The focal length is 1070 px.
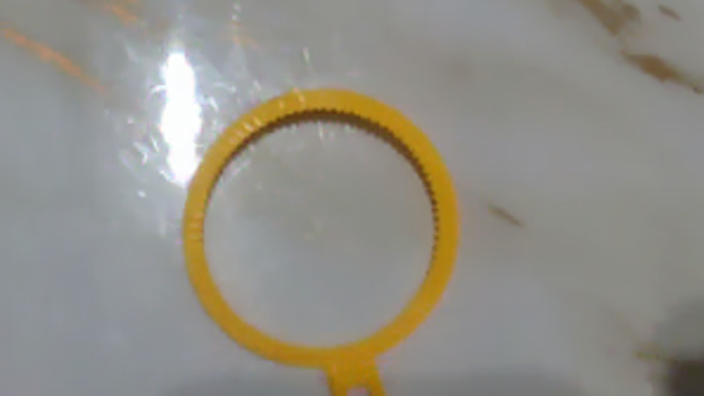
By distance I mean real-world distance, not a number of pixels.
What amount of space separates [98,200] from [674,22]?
5.11 inches

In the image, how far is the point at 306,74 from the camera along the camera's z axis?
0.759 ft

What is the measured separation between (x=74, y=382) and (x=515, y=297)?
9.5 cm

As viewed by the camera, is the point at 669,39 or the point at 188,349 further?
the point at 669,39

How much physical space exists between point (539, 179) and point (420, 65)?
0.115ft

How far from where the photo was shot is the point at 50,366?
0.717 ft

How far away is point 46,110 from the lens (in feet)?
0.731

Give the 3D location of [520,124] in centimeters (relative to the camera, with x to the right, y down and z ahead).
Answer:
(3.6, -1.6, 23.7)

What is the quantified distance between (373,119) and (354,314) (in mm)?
41

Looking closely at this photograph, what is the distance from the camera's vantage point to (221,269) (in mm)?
225

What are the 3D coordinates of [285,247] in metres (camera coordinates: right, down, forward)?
(-0.014, 0.011, 0.228)

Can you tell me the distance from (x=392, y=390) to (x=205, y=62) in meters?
0.080

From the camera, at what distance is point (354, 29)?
0.234 meters

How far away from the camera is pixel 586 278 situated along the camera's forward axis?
0.236m

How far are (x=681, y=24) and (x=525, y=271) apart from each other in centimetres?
6.3

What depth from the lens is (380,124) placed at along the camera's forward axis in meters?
0.229

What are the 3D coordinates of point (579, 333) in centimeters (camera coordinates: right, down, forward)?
(4.8, 2.9, 23.5)

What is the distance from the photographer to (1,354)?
8.55 inches

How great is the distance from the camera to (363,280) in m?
0.229
